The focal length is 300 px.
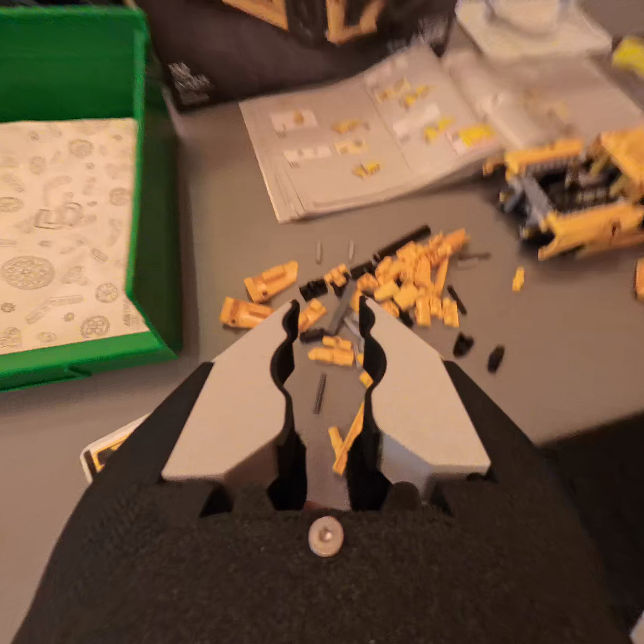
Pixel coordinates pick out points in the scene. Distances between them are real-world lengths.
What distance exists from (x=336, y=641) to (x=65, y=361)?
23.0 cm

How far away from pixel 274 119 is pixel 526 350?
377mm

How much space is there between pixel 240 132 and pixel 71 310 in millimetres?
264

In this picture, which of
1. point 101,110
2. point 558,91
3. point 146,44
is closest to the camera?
point 146,44

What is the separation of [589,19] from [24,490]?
3.112ft

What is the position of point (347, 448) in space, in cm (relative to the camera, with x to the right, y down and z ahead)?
(2.0, 9.5, 21.8)

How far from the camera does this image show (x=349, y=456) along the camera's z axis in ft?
0.73

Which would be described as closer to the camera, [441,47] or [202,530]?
[202,530]

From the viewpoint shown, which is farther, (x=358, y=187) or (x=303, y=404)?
(x=358, y=187)

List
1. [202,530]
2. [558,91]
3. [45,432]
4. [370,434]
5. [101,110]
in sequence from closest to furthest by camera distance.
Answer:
[202,530], [370,434], [45,432], [101,110], [558,91]

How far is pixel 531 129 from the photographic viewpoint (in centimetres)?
33.6

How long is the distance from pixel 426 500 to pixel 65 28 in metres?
0.43

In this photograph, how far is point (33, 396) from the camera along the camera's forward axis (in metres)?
0.24

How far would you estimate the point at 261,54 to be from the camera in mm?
352

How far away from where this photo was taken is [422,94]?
35.2cm

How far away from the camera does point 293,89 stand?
15.60 inches

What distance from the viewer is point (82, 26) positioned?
271 millimetres

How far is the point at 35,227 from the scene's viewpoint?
0.878ft

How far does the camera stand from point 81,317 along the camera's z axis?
242mm

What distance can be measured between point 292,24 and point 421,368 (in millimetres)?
427

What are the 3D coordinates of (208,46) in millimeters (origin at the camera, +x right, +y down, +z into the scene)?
(-116, -288, 327)

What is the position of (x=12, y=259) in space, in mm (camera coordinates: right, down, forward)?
(-246, -48, 253)

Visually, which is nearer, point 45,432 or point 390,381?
point 390,381
